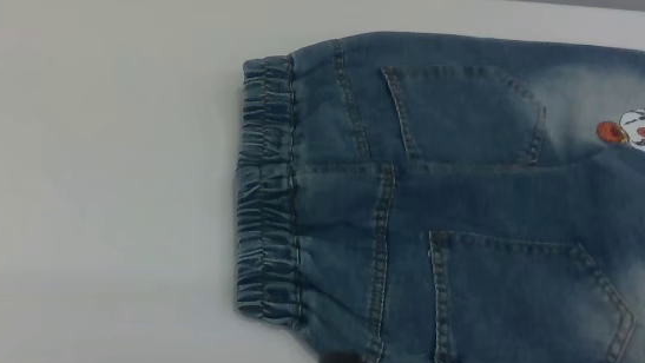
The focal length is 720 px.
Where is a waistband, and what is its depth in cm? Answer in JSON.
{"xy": [268, 225], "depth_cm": 52.0}
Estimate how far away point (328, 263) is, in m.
0.507
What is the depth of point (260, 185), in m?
0.540
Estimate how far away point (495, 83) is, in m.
0.636
